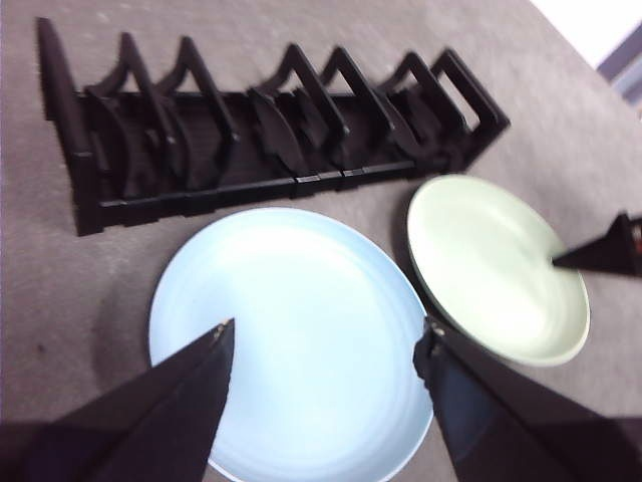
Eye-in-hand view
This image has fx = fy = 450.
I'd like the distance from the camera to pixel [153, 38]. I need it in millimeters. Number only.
445

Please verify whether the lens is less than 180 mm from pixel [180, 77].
no

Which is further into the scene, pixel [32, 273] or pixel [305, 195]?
pixel [305, 195]

